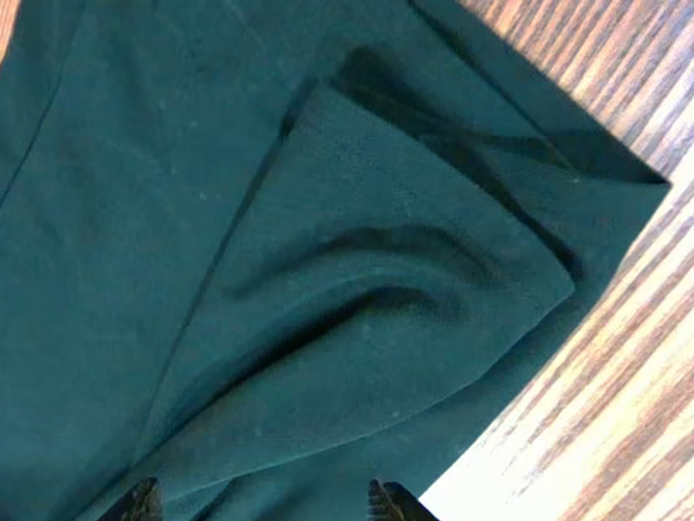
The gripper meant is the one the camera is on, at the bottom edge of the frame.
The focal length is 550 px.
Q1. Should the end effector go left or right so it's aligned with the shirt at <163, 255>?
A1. Left!

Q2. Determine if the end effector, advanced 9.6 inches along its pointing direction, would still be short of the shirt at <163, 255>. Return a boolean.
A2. false

